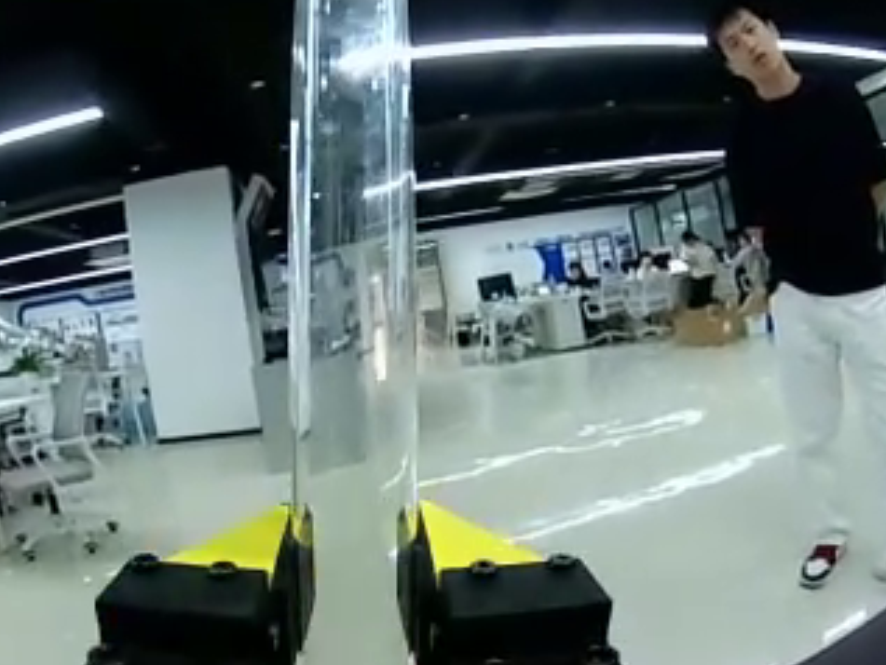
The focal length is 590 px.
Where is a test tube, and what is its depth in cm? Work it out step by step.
Pixel: (356, 414)
Endpoints: (292, 417), (415, 417)
Span in pixels = 415 − 292 = 123 px
True span ≈ 2.2 cm
Distance from the camera = focal length × true span ÷ span in pixels = 590 × 2.2 ÷ 123 = 10.6 cm
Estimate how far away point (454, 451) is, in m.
3.458
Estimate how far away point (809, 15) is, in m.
3.253
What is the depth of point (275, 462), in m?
3.662
